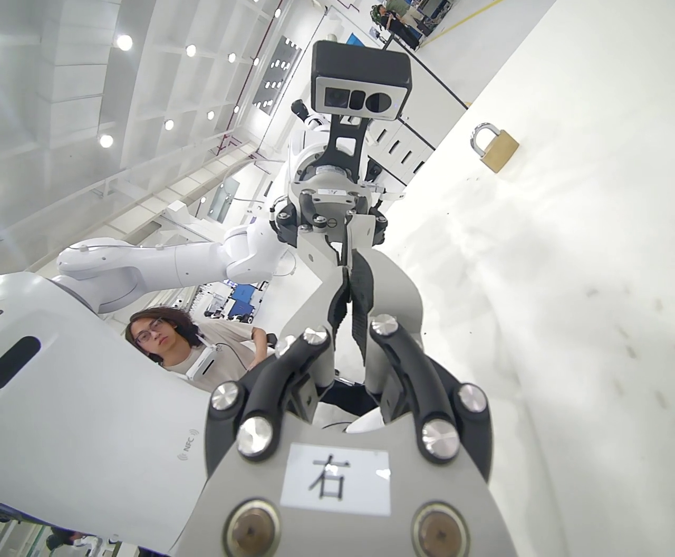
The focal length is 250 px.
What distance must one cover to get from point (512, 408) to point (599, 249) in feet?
0.464

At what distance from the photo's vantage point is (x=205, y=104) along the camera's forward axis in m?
4.588

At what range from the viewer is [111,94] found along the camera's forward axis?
111.71 inches

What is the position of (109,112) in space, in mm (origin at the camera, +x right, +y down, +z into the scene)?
(-2921, -1842, 2960)

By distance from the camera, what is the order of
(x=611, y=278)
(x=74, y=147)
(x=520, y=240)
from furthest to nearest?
(x=74, y=147) → (x=520, y=240) → (x=611, y=278)

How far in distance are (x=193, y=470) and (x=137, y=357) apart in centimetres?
18.7

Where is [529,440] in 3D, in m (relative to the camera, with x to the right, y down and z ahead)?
(0.134, 0.129, 0.170)

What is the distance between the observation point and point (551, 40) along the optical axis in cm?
36.4

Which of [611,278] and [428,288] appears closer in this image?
[611,278]

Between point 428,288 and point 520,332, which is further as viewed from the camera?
point 428,288

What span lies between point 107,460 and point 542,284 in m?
0.506

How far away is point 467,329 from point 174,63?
4.985 m

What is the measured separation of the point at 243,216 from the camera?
566.3 cm

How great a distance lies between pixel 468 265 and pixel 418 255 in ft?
0.388

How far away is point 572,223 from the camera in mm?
218

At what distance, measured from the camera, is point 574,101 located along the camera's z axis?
0.903ft

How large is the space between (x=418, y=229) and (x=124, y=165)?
492.6cm

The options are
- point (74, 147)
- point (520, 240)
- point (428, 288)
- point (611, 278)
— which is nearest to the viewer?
point (611, 278)

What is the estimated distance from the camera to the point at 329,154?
0.248 metres

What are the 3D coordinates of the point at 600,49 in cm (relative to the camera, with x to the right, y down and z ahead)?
(30.3, -24.5, 26.7)

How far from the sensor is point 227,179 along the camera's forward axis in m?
5.503

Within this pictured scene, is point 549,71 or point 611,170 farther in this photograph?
point 549,71

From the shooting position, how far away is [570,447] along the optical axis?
147mm
